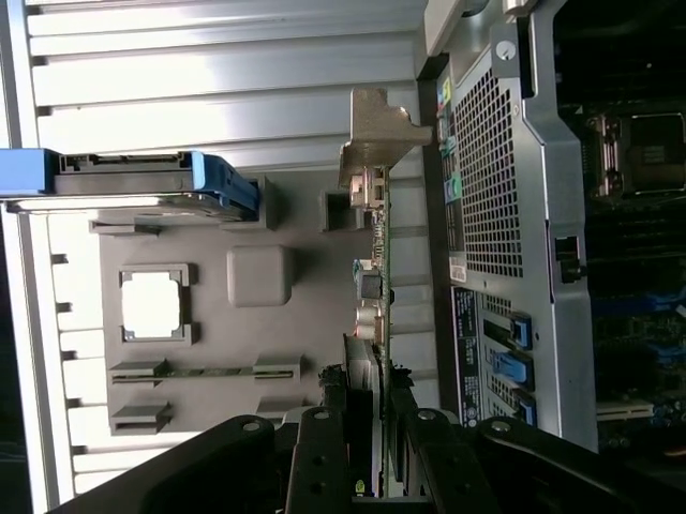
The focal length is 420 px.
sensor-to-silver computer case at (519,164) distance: 20 centimeters
